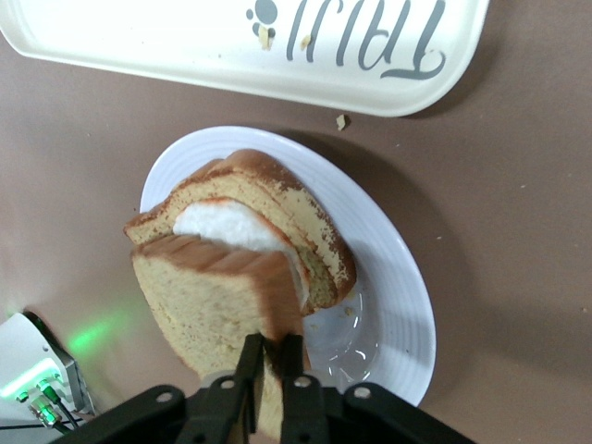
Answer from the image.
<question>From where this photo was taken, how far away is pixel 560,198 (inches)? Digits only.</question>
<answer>5.9</answer>
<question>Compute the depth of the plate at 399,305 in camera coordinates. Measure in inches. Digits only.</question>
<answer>7.0</answer>
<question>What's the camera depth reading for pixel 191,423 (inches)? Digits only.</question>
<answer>3.6</answer>
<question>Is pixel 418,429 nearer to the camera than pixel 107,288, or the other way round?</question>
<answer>pixel 418,429</answer>
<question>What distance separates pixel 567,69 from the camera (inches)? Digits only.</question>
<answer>5.3</answer>
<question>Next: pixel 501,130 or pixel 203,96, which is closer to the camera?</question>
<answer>pixel 501,130</answer>
